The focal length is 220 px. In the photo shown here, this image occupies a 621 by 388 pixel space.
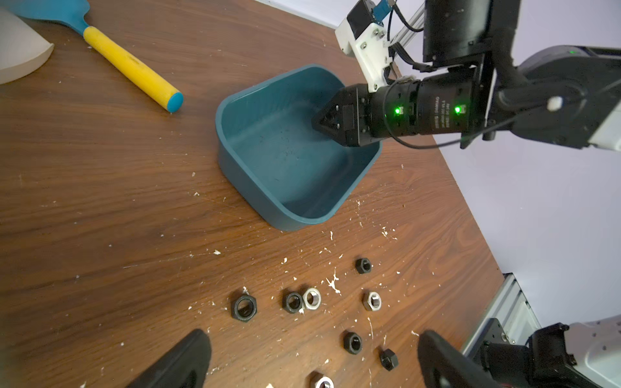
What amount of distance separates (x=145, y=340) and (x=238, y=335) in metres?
0.077

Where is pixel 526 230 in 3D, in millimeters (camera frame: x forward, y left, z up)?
(531, -525, -43)

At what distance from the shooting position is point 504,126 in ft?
0.616

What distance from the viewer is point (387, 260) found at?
1.199ft

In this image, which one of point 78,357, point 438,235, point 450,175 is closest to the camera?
point 78,357

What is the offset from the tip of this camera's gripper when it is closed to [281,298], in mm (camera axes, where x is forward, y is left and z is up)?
(160, 34, -45)

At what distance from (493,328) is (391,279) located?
0.282 metres

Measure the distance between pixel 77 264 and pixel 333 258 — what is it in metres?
0.261

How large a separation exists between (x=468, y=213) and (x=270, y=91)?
585 mm

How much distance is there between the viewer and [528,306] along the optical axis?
56.0 centimetres

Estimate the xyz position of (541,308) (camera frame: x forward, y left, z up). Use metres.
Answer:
(0.542, -0.576, -0.226)

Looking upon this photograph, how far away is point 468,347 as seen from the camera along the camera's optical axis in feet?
1.308

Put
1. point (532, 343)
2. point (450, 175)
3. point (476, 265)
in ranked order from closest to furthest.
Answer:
1. point (532, 343)
2. point (476, 265)
3. point (450, 175)

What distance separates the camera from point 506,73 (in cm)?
17.9

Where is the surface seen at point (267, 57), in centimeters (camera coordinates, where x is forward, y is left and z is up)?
(38.7, 7.8, 25.6)

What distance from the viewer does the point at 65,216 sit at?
18.6cm

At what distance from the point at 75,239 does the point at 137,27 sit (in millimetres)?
260

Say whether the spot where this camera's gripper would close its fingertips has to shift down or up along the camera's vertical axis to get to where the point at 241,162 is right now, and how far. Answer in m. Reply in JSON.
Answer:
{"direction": "up", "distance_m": 0.096}

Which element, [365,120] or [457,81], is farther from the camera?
[365,120]

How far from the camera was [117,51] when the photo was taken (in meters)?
0.236

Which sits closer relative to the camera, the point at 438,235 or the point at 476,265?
the point at 438,235

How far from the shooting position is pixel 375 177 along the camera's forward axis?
1.392 feet

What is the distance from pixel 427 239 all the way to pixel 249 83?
0.425 m

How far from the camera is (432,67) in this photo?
211mm

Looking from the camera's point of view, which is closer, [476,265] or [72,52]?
[72,52]

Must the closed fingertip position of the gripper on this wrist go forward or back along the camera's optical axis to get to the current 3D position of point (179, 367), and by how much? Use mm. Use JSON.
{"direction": "back", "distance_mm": 24}

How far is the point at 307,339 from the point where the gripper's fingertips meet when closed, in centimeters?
18.3
